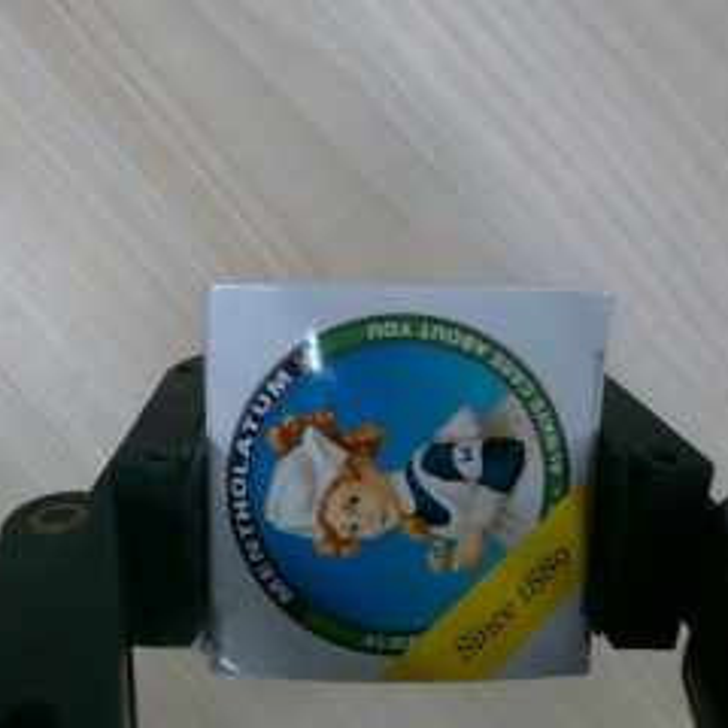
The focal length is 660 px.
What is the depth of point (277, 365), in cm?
7.7
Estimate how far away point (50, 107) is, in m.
0.16
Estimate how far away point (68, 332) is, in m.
0.17
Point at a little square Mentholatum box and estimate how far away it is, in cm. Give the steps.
Pixel: (401, 401)
Edges: (409, 286), (409, 677)
Size in pixels = 677 - 286 = 391 px
Real size ~ 4.7 cm
Depth = focal length * real size / size in pixels = 660 * 4.7 / 391 = 7.9 cm
